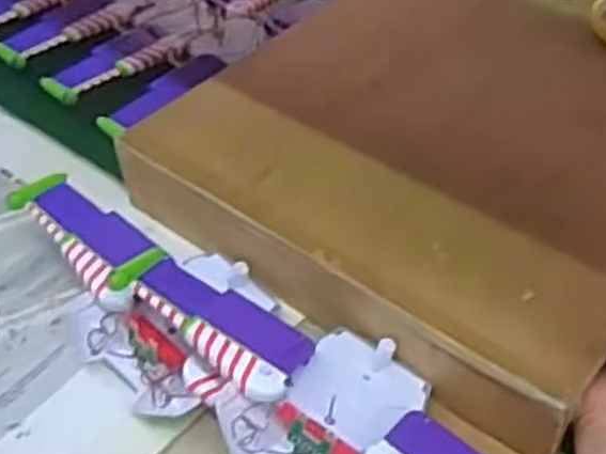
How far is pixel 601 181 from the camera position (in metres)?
0.52

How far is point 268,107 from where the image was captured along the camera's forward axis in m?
0.60

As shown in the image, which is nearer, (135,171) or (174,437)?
(174,437)

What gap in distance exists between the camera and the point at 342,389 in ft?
1.53

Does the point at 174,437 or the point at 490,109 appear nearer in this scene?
the point at 174,437

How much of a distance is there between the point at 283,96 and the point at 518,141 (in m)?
0.17

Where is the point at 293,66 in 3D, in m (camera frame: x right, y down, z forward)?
(-0.007, -0.121, 0.633)

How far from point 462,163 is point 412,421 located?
0.18 metres

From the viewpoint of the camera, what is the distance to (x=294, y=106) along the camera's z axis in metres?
0.59

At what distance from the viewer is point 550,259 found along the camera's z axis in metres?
0.48

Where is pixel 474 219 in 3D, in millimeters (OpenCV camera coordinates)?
(104, -5, 501)

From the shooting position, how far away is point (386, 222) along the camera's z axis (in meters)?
0.51

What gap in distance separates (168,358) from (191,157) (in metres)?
0.14

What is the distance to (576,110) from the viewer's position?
1.880ft

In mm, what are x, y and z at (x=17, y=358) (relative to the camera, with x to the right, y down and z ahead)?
(-178, 82, 539)

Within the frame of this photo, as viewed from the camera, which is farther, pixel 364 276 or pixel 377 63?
pixel 377 63

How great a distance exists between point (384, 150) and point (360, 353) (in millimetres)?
143

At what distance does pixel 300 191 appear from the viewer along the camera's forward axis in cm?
53.1

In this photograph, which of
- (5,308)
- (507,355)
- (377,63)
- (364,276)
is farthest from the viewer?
(377,63)

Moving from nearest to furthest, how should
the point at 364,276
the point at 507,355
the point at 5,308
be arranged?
the point at 507,355 → the point at 364,276 → the point at 5,308

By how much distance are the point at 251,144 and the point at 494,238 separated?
0.583ft

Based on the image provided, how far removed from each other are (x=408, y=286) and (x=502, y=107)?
177 mm

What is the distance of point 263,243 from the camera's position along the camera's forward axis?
20.47 inches
